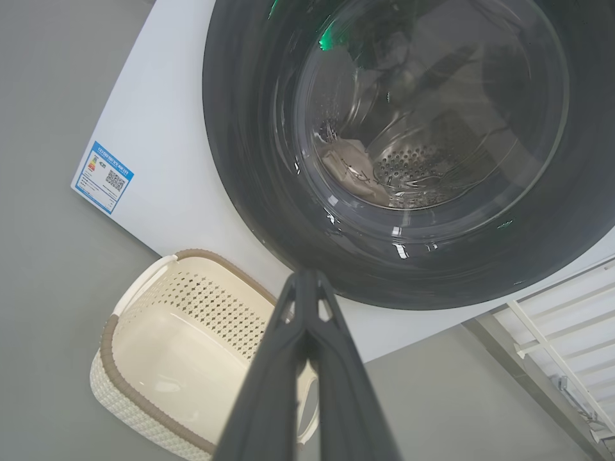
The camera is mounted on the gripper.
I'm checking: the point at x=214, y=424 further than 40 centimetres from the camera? yes
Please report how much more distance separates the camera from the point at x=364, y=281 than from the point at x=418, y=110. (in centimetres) 6.4
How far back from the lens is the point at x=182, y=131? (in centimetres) 42.8
